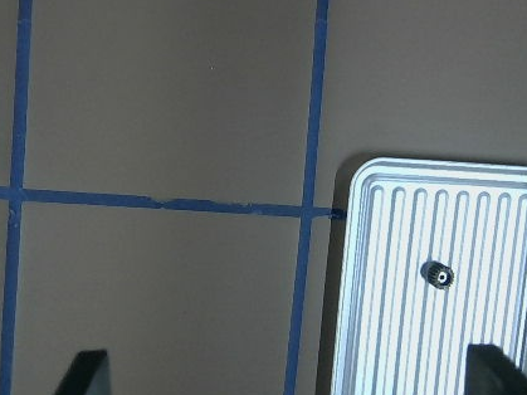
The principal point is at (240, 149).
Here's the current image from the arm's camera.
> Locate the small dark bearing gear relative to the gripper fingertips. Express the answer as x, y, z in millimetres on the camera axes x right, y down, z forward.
(167, 55, 361)
